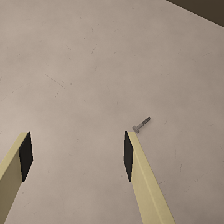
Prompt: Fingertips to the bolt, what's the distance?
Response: roughly 22.7 centimeters

